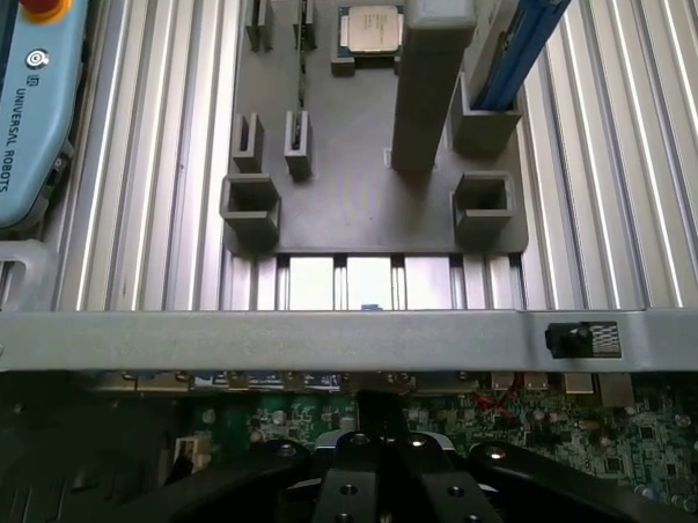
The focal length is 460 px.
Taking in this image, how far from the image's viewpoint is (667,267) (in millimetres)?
305

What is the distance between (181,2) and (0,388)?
365mm

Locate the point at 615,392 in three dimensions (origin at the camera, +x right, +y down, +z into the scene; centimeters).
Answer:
(13.7, 6.8, 23.3)

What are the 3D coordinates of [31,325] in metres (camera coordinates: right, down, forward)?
(-0.092, 0.019, 0.129)

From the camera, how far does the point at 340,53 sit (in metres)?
0.344

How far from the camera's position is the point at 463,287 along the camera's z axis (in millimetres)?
310

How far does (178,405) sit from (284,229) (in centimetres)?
13.2

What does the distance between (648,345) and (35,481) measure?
7.80 inches

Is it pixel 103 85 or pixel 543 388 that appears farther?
pixel 103 85

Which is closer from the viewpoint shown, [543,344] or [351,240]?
[543,344]

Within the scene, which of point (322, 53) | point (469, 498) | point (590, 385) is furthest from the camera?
point (322, 53)

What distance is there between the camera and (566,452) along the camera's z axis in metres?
0.252

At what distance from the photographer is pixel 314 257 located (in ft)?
1.039

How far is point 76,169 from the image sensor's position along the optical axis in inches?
13.42

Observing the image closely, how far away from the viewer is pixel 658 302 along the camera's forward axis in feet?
0.976

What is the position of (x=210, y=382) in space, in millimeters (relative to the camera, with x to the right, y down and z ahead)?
(-51, 44, 166)

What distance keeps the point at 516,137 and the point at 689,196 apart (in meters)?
0.125

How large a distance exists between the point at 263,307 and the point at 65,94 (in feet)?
0.691

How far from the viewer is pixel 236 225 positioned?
0.951 feet

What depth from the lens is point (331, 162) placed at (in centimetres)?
33.0

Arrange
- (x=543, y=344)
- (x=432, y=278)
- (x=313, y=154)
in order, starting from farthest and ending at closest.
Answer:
1. (x=313, y=154)
2. (x=432, y=278)
3. (x=543, y=344)

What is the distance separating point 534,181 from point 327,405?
213mm

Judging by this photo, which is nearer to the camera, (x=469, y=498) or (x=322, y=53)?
(x=469, y=498)
